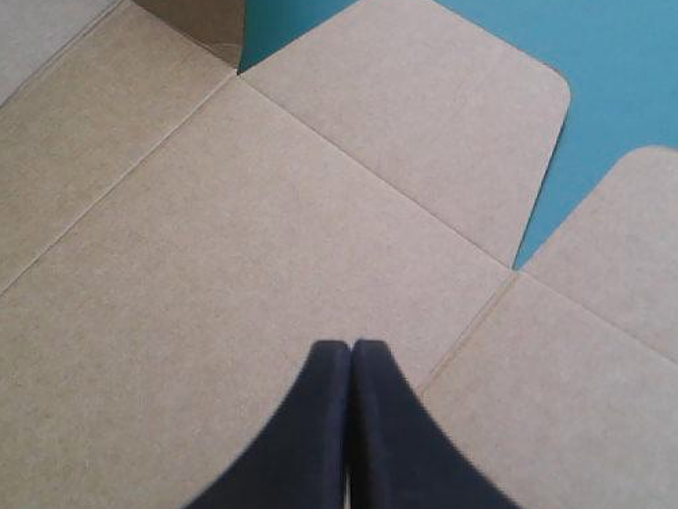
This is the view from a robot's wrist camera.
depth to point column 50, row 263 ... 0.328m
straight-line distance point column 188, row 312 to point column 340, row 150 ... 0.110m
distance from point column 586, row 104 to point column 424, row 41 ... 0.095m
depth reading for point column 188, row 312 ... 0.310m
